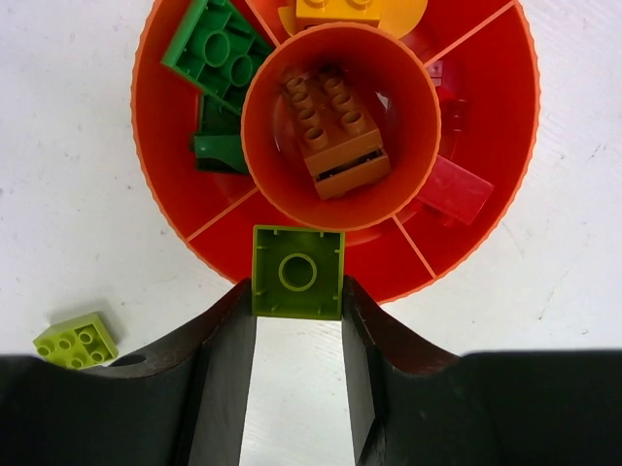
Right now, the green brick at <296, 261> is 16 mm from the gripper tips.
